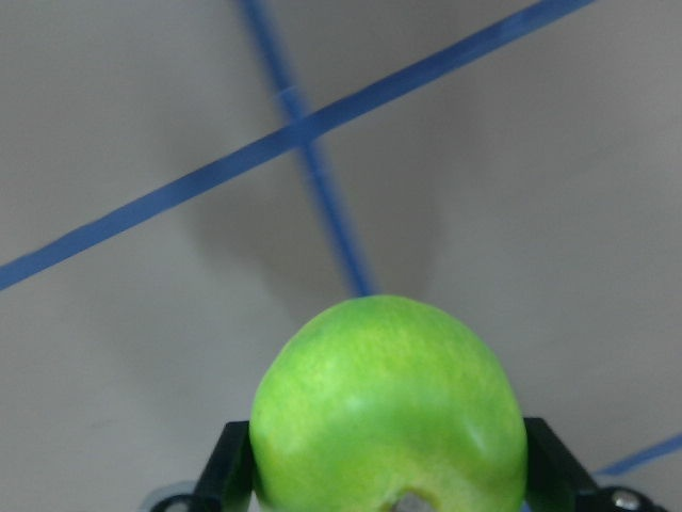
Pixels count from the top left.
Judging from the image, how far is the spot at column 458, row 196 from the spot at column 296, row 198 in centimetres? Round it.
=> Best guess: 8 cm.
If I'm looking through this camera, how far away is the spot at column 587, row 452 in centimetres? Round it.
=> Approximately 27 cm.
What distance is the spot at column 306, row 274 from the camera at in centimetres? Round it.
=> That's 24 cm.
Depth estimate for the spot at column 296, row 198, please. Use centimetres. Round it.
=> Somewhere near 23 cm.
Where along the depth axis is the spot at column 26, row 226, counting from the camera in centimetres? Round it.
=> Approximately 22 cm.
